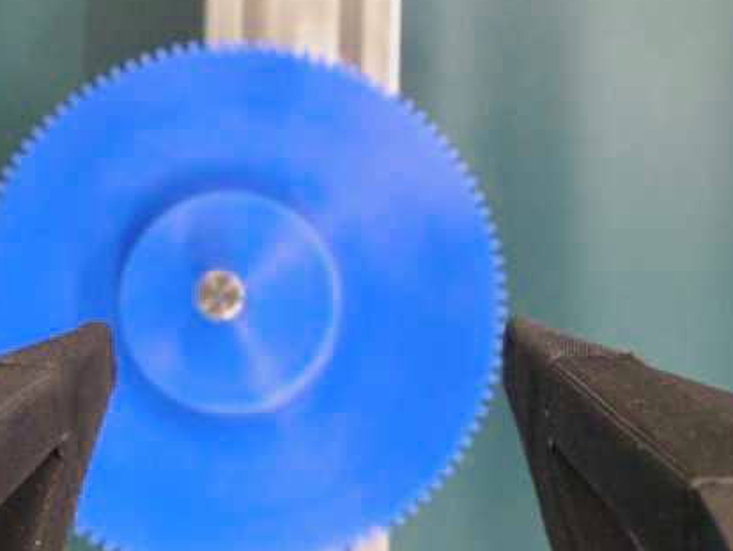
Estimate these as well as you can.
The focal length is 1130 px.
Operator: How far is the spot at pixel (654,241) from where the picture was taken?
Robot: Approx. 36.8 cm
Operator: Camera distance of the spot at pixel (126,195)?
Robot: Approx. 31.0 cm
Operator: Report the depth value at the spot at pixel (445,232).
Robot: Approx. 31.2 cm
Operator: How far off is the spot at pixel (622,55) from whoever took this picture?
Robot: Approx. 37.5 cm
Operator: How far apart are the spot at pixel (622,55) and the spot at pixel (654,241) in real space, point to point?
Robot: Approx. 6.3 cm
Operator: Let me know the depth of the spot at pixel (558,395).
Robot: Approx. 13.4 cm
